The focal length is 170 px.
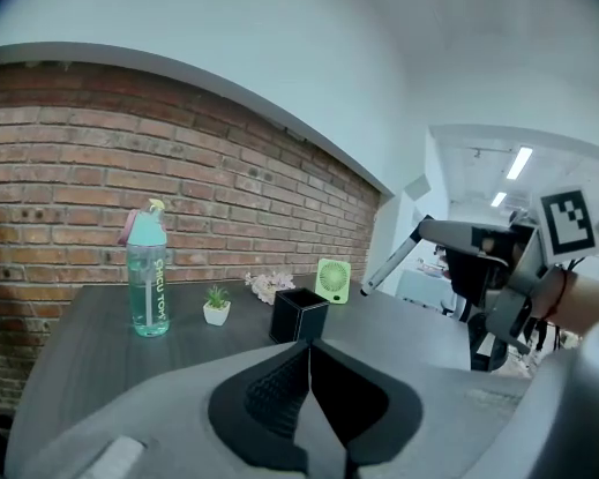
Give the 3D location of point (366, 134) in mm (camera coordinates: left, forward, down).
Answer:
(-379, 906, -623)

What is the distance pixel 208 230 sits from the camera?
60.6 centimetres

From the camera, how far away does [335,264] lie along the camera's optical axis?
0.655 m

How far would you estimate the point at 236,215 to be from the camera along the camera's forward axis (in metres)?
0.667

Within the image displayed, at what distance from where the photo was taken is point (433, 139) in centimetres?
129.0

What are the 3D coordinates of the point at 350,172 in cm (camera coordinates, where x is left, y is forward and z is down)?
(-32.5, 108.1, -44.2)

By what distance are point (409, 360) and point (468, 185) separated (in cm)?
528.0

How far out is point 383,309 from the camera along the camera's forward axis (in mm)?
611

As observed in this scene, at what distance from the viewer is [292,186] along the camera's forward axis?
32.16 inches

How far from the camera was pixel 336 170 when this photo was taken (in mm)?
992

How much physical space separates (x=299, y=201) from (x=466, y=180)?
15.702ft

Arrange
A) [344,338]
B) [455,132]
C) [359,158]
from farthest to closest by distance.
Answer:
[455,132] > [359,158] > [344,338]

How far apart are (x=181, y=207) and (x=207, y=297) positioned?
31.0 cm

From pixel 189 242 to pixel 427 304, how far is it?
7.226 ft

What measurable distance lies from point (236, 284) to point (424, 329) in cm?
71.3

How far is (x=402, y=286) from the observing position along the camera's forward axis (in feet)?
6.024

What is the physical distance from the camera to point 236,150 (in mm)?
619

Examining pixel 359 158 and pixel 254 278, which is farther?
pixel 359 158

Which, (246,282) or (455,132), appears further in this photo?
(455,132)

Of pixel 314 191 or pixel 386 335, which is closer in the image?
pixel 386 335

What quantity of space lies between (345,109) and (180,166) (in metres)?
0.783

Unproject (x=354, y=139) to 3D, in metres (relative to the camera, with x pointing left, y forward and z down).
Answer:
(-0.285, 0.842, -0.540)

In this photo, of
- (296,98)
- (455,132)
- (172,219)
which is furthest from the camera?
(455,132)
